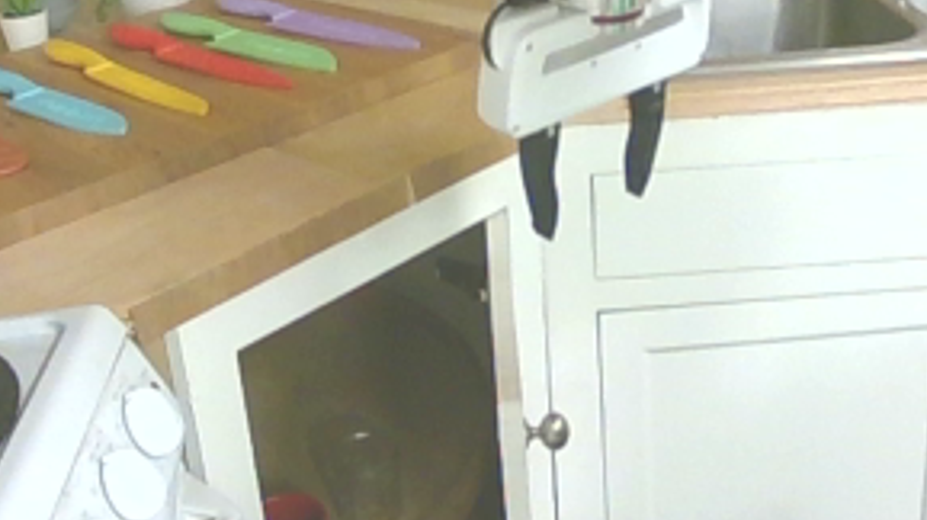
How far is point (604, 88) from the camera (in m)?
0.888
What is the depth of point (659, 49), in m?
0.913
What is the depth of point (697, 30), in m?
0.933
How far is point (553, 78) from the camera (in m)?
0.851
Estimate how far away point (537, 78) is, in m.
0.841
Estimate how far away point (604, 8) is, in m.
0.837
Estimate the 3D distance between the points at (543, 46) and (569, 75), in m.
0.036
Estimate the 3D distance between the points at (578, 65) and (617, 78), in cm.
4.3
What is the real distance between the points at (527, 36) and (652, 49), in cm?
12.6
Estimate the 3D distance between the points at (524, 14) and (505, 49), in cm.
2.8
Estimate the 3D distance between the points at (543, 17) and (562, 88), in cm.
5.3
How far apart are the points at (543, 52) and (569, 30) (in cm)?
2.3
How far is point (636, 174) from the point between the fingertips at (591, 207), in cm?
4.4
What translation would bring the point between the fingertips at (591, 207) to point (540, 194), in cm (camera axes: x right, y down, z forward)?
-4.0, -1.1, -4.3
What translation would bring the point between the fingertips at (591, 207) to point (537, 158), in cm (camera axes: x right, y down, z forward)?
-4.3, -3.7, -6.2
